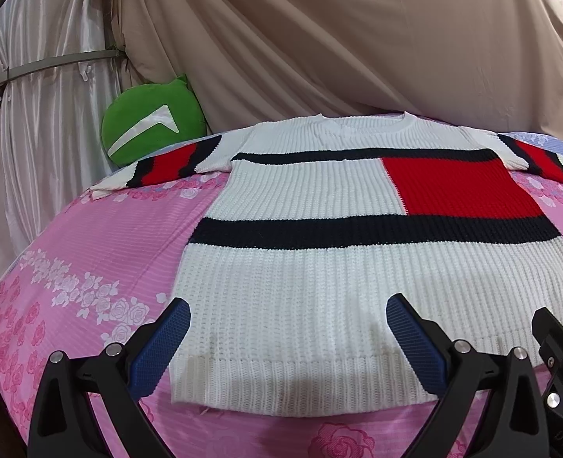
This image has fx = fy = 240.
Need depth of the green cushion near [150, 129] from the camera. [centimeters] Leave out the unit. 57.7
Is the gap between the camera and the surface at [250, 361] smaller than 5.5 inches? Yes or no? yes
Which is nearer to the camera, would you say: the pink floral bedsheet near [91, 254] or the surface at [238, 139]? pink floral bedsheet near [91, 254]
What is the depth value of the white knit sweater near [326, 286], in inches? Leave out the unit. 5.6
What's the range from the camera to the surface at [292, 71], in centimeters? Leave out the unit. 47.5
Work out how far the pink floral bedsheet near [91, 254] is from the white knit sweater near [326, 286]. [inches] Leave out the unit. 12.2
